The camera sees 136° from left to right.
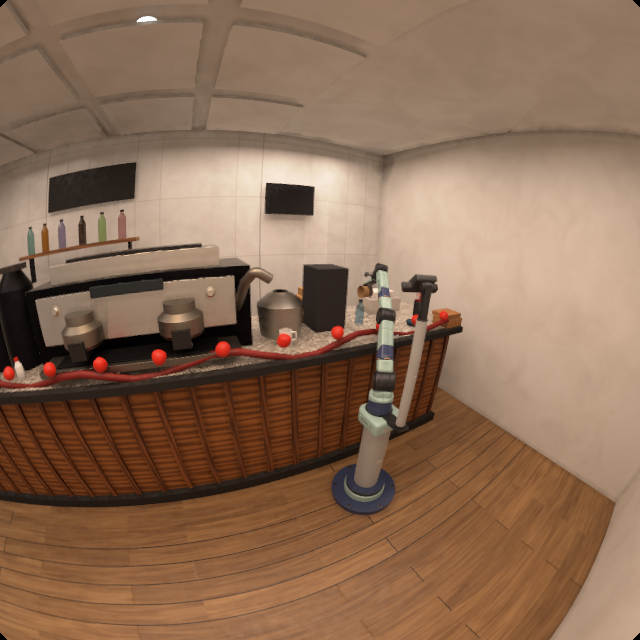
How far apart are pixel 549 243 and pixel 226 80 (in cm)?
293.8

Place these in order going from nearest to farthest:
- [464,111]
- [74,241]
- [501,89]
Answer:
[501,89]
[464,111]
[74,241]

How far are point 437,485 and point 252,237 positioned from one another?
316.9 centimetres

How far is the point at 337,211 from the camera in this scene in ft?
11.250

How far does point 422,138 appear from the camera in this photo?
250.3cm

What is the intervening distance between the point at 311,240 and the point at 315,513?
3.018 metres

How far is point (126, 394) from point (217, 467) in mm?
851

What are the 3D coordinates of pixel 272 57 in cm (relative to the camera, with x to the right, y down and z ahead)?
(-30.4, -168.2, 112.6)

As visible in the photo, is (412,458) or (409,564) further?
(412,458)

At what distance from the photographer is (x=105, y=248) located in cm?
227.9

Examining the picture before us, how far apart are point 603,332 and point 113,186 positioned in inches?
191.08

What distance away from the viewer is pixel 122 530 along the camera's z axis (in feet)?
3.516

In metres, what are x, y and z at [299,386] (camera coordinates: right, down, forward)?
(-0.129, 0.419, 1.662)

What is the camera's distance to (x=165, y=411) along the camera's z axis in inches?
50.53

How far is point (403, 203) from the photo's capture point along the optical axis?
10.791 feet

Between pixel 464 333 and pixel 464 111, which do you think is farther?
pixel 464 333

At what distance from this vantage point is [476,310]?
2.541 metres

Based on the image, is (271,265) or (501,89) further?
(271,265)

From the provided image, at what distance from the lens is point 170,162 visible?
232.4 centimetres

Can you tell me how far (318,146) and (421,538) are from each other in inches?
162.82

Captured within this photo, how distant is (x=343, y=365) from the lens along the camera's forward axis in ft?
5.808

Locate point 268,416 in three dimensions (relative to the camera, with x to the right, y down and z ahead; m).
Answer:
(-0.329, 0.616, 1.629)

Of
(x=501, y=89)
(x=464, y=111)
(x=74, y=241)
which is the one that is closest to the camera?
(x=501, y=89)
